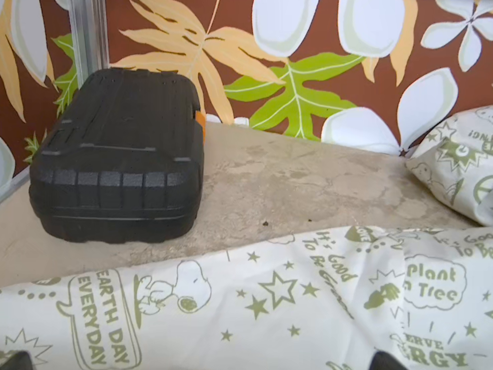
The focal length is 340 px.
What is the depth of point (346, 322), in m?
0.22
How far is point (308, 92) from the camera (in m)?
0.48
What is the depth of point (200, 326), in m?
0.22
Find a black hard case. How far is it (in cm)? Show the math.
Pixel: (118, 162)
Edges: (37, 153), (202, 158)
Span in pixels = √((202 - 37)² + (158 - 153)²) = 165 px
Physical span ≈ 13.4 cm
Depth = focal length × physical span / span in pixels = 340 × 13.4 / 165 = 27.6 cm
